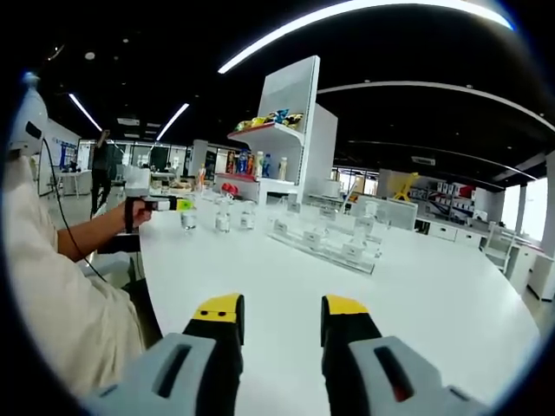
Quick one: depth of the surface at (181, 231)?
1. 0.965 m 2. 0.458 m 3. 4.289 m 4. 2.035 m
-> 2
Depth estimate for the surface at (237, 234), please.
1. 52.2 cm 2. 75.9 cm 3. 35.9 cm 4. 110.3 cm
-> 1
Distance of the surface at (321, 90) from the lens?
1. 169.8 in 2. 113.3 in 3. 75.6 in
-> 2
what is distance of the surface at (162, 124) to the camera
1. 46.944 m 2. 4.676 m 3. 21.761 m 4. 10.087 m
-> 2
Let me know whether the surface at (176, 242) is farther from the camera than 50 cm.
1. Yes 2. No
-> 2
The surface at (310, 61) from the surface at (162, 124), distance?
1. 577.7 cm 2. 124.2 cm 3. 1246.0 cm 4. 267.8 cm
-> 1
